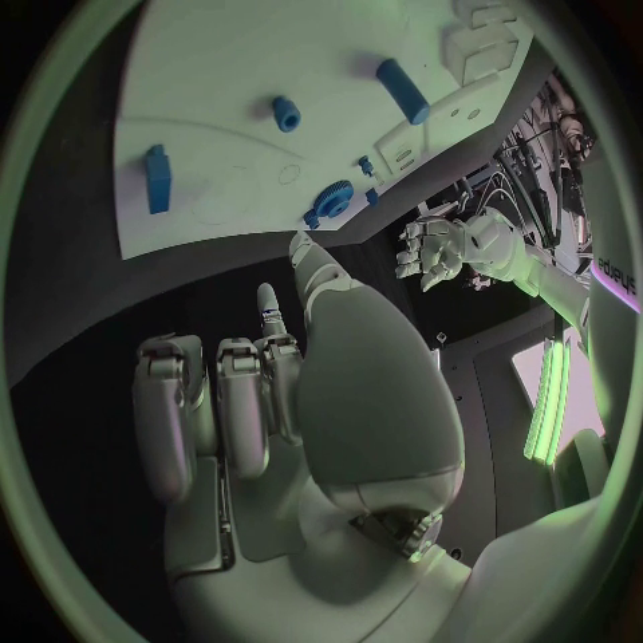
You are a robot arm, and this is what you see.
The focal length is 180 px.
how far away is point (336, 181) from the camera in this shot
Report lengths in cm.

20.7 cm, roughly.

What's the z-distance of the gear near (335, 204) from the camera, in cm?

Somewhere near 22.2 cm.

Please tell me the depth of point (378, 165) as seen from the camera. Report lengths in cm.

About 20.7 cm from the camera.

